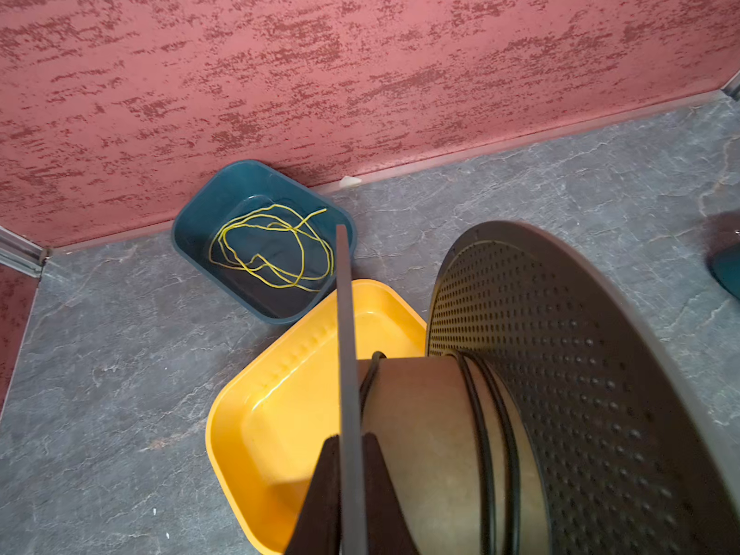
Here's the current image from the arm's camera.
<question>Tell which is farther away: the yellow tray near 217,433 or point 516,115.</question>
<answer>point 516,115</answer>
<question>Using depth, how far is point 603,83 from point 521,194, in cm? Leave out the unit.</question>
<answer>19.1</answer>
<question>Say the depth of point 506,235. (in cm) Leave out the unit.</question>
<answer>12.2</answer>
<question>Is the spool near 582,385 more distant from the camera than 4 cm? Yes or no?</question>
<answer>yes</answer>
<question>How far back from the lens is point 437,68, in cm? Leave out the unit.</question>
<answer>39.2</answer>
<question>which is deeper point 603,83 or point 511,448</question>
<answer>point 603,83</answer>
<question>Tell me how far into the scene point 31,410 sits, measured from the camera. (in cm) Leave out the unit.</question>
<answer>39.0</answer>
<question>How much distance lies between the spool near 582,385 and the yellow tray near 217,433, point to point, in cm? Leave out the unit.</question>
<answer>33.4</answer>
